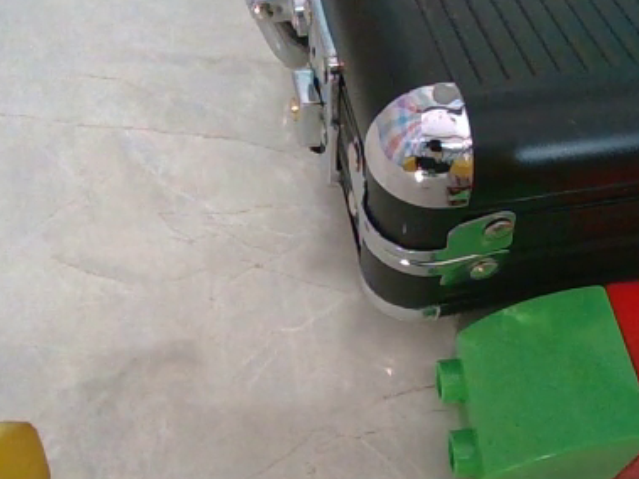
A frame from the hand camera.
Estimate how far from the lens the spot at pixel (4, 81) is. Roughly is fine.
0.22 m

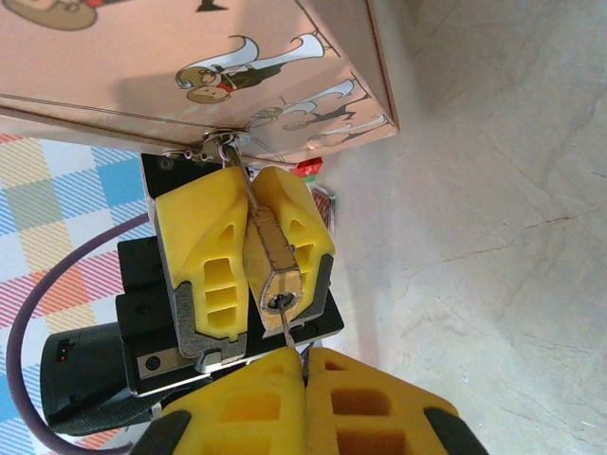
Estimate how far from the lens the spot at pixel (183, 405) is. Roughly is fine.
0.07 m

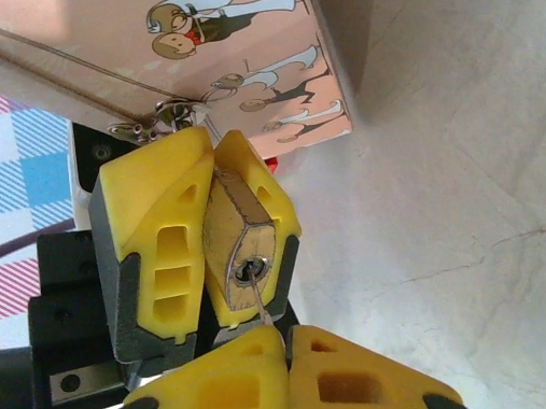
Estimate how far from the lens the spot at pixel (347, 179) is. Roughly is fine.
0.29 m

